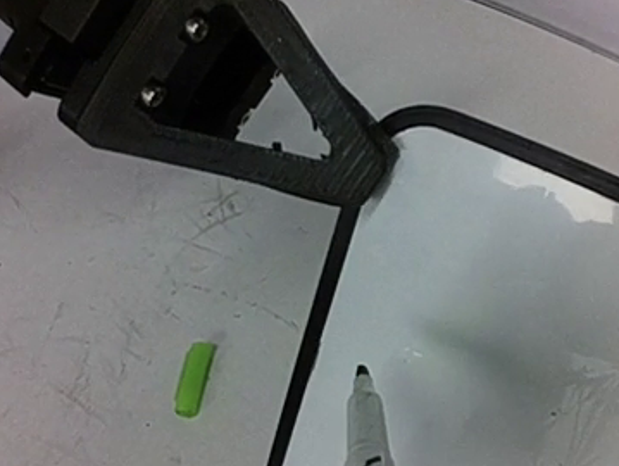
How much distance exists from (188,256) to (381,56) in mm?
257

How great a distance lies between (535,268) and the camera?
0.478ft

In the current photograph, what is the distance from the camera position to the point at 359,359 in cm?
17.9

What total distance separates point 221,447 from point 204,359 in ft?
0.17

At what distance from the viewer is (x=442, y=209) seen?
15.6 cm

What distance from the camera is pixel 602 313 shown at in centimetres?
13.8

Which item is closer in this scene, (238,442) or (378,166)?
(378,166)

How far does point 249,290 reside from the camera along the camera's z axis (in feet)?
1.17

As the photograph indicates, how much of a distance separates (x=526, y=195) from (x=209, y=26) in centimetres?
9.4

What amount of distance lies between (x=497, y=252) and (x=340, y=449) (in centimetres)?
8.7

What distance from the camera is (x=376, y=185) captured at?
0.16 metres

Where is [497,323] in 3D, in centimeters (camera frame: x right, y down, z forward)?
(5.1, 2.5, 15.4)

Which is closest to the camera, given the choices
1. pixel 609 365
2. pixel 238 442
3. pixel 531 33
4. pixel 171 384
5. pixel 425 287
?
pixel 609 365

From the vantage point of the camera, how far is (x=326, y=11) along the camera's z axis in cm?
56.9

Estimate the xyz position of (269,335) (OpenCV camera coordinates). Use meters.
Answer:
(-0.023, 0.058, 0.337)

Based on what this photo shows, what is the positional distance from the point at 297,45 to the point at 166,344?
0.767 feet

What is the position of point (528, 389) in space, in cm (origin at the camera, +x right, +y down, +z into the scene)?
(6.0, 4.3, 15.3)

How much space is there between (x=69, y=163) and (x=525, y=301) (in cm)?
39.6

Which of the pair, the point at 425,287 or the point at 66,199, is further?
the point at 66,199

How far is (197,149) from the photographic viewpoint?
0.16 metres

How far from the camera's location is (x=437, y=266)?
0.16 m

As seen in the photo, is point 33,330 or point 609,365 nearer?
point 609,365

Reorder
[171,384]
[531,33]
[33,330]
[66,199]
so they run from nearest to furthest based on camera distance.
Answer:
[171,384], [33,330], [66,199], [531,33]
